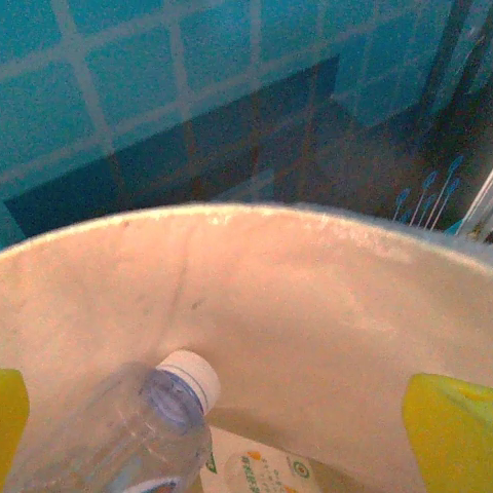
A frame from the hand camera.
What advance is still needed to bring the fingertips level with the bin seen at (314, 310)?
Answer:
6.1 centimetres
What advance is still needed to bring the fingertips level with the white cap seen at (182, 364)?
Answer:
7.4 centimetres
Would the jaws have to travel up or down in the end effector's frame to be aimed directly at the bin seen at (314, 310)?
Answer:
down
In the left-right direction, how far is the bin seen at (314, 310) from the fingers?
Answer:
3.9 centimetres right
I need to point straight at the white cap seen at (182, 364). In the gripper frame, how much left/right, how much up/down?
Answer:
1.5 centimetres left; 6.2 centimetres down
